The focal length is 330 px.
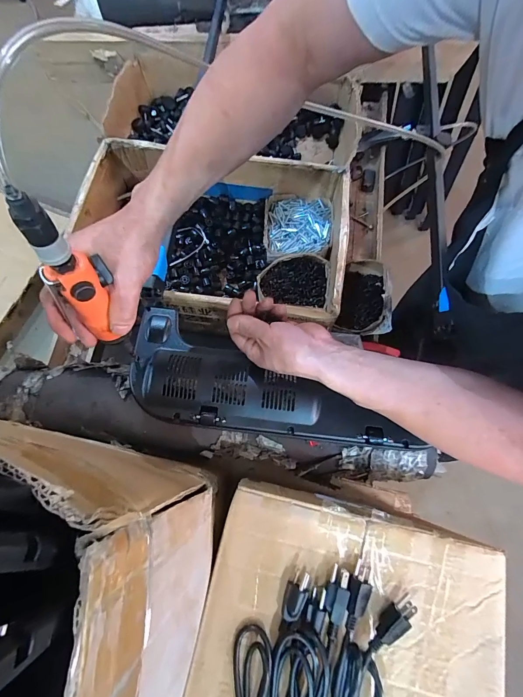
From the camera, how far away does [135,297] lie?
34.0 centimetres

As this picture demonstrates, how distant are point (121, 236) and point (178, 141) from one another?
109 millimetres

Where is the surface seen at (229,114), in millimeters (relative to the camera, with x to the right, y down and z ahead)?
(-32, -232, 328)

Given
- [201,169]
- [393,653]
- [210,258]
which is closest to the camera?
[201,169]

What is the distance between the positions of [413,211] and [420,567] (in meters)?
1.626

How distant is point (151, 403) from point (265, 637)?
312 mm

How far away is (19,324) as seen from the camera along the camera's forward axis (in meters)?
1.459

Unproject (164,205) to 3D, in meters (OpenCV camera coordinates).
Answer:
(-0.098, -0.145, 0.337)

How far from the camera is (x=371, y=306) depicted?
0.750m

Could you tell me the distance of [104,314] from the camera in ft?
1.130

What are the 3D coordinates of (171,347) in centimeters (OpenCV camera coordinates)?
(-13.4, -0.1, 49.4)

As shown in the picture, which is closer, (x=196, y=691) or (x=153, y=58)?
(x=196, y=691)

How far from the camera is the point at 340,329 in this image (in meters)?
0.723

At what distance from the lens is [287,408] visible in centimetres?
46.7

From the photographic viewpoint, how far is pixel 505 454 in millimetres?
333

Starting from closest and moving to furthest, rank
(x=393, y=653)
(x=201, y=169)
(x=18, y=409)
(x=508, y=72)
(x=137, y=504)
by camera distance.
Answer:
(x=137, y=504) → (x=508, y=72) → (x=201, y=169) → (x=393, y=653) → (x=18, y=409)

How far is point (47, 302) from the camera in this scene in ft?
1.057

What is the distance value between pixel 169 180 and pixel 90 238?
0.313ft

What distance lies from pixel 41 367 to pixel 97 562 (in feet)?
1.693

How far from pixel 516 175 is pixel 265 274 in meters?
0.479

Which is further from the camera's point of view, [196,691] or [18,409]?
[18,409]

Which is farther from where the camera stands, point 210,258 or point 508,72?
point 210,258

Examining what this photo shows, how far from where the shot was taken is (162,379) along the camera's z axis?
0.487 m
